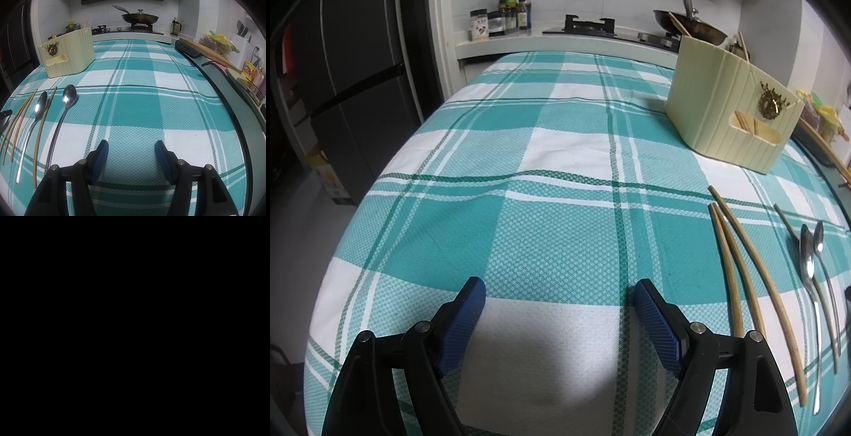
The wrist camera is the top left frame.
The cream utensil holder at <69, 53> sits 19.1 cm from the camera.
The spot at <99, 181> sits 9.2 cm from the camera.
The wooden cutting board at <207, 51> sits 22.9 cm from the camera.
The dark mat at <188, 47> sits 31.4 cm from the camera.
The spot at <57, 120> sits 14.3 cm from the camera.
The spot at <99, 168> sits 8.1 cm from the camera.
